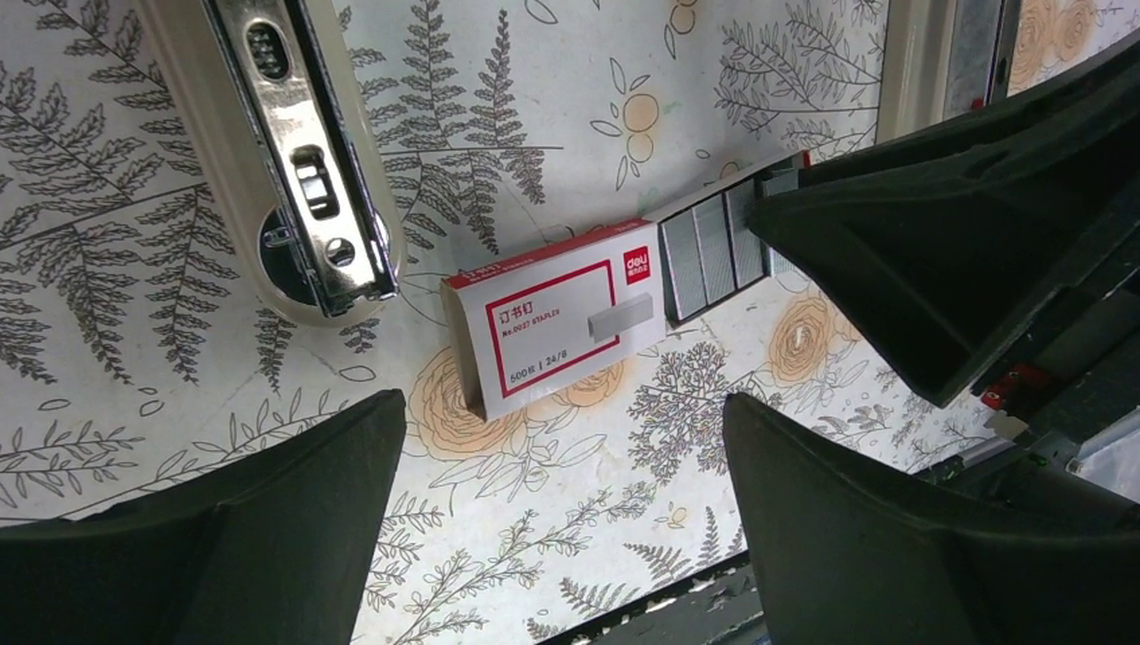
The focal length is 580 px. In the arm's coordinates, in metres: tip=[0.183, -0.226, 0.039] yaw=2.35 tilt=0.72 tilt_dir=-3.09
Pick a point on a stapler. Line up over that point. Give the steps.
Stapler: at (250, 54)
Spot straight below the gripper: (541, 382)
Offset right in the picture ~ -0.058 m
Offset up in the picture ~ 0.080 m
Picture right, in the arm's axes = (cos(yaw), sin(yaw)) = (cos(2.35), sin(2.35)) = (-0.703, 0.711)
Picture up, in the arm's axes = (-sin(yaw), cos(yaw)) = (-0.711, -0.703)
Move = offset right * picture right + offset up * picture up = -0.058 * (-0.703, 0.711) + 0.080 * (-0.711, -0.703) = (-0.016, -0.097) m
New position = tip + move = (0.183, -0.226) + (-0.016, -0.097) = (0.167, -0.323) m
Distance to move = sqrt((-0.016)**2 + (-0.097)**2) = 0.098 m
Lined up to begin with (within 0.02 m)? 0.098 >= 0.02, so no
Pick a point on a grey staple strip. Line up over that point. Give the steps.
Grey staple strip: at (623, 316)
Spot straight below the gripper: (541, 382)
Offset right in the picture ~ 0.031 m
Offset up in the picture ~ 0.013 m
Picture right, in the arm's axes = (cos(yaw), sin(yaw)) = (cos(2.35), sin(2.35)) = (-0.703, 0.711)
Picture up, in the arm's axes = (-sin(yaw), cos(yaw)) = (-0.711, -0.703)
Move = offset right * picture right + offset up * picture up = 0.031 * (-0.703, 0.711) + 0.013 * (-0.711, -0.703) = (-0.031, 0.013) m
New position = tip + move = (0.183, -0.226) + (-0.031, 0.013) = (0.152, -0.213) m
Distance to move = sqrt((-0.031)**2 + 0.013**2) = 0.034 m
Lined up to begin with (within 0.02 m)? 0.034 >= 0.02, so no
